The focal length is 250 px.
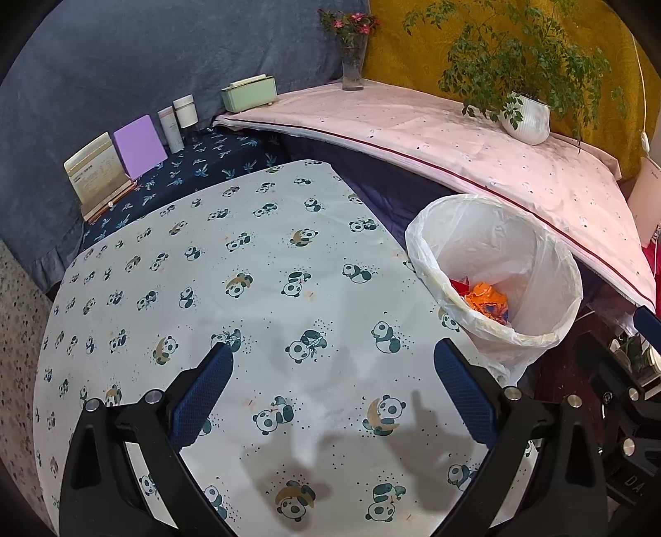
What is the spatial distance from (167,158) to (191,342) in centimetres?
82.9

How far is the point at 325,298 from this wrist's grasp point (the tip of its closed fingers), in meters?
0.12

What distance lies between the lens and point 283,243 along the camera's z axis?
1.039 feet

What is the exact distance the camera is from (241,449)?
0.16 metres

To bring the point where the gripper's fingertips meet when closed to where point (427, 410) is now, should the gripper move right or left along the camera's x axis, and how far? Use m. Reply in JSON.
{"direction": "right", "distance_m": 0.078}

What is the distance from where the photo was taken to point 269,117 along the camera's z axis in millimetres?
628

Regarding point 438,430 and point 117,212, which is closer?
point 438,430

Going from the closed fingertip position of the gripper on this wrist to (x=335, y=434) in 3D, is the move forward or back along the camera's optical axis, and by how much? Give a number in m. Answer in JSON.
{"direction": "forward", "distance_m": 0.037}

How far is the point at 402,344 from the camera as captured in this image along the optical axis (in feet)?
0.70

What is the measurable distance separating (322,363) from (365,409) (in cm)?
5.5

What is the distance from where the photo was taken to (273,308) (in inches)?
9.91

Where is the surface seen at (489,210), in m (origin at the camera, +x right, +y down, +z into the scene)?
(0.251, -0.092, 0.340)

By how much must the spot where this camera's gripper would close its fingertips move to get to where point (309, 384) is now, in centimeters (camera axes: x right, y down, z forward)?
(-1.9, 6.3, 6.7)

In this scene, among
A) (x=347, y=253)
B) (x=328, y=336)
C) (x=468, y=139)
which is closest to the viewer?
(x=328, y=336)

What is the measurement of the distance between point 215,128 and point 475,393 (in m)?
1.12

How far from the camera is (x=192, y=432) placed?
0.205ft

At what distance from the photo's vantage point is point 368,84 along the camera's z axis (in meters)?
0.98

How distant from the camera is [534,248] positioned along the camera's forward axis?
1.007 ft

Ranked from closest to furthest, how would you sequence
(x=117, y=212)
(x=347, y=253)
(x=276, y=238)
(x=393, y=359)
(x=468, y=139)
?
1. (x=393, y=359)
2. (x=347, y=253)
3. (x=276, y=238)
4. (x=468, y=139)
5. (x=117, y=212)

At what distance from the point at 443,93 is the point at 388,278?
1007 millimetres

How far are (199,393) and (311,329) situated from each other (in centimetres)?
16.2

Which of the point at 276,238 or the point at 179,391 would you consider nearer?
the point at 179,391

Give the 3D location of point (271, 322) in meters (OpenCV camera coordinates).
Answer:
(-0.059, 0.053, 0.241)

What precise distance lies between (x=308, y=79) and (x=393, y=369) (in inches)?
49.27

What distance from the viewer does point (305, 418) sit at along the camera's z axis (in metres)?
0.18

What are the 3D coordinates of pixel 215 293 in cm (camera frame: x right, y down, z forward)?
(-13.3, 2.9, 27.1)

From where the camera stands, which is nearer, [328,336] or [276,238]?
[328,336]
